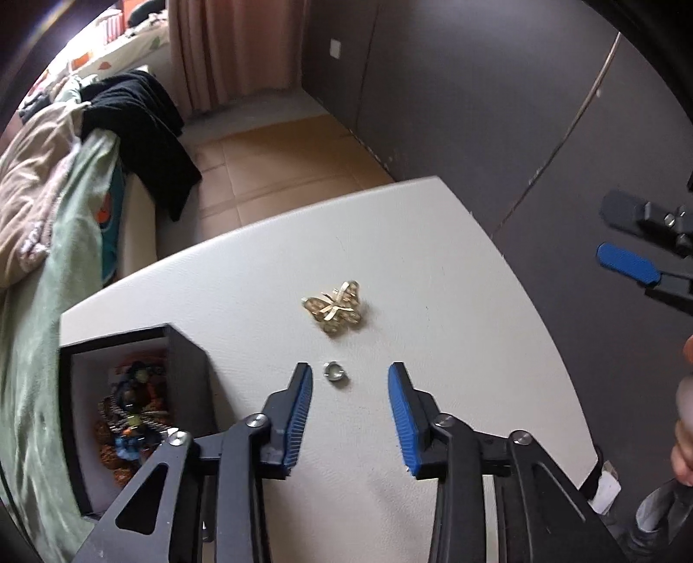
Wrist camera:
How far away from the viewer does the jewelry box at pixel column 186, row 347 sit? ~0.131m
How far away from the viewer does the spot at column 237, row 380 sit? ~0.159m
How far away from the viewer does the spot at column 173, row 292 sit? ~0.176m
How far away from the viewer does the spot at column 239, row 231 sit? ~0.206m
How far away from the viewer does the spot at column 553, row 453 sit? ~0.149m
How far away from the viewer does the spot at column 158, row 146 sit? ~0.517m
